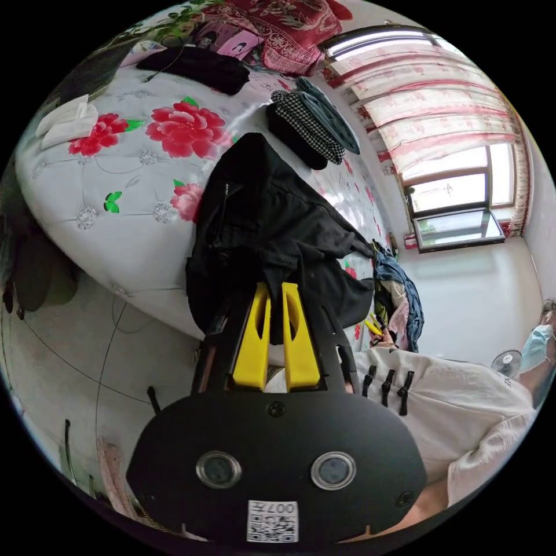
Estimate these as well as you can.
1. closer one? the spot at 179,216 / the spot at 136,292
Format: JSON
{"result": "spot at 136,292"}
2. I need the actual distance from the spot at 396,228 to the spot at 330,142, not the on-screen one. Answer in cm. Format: JSON
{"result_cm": 270.5}
3. What's the distance to the spot at 396,228 from the camera position? Answer in cm. Format: JSON
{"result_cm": 237.1}
4. Find the depth of the spot at 330,142. Answer in cm. Format: JSON
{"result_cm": 46.2}
5. depth of the spot at 384,182
Answer in cm. Format: JSON
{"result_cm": 178.6}
6. Determine whether the spot at 398,315 is located at a distance greater than 48 centimetres from the camera. Format: JSON
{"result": true}
7. In this image, is the spot at 340,201 over 43 centimetres away from the camera? Format: JSON
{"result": true}
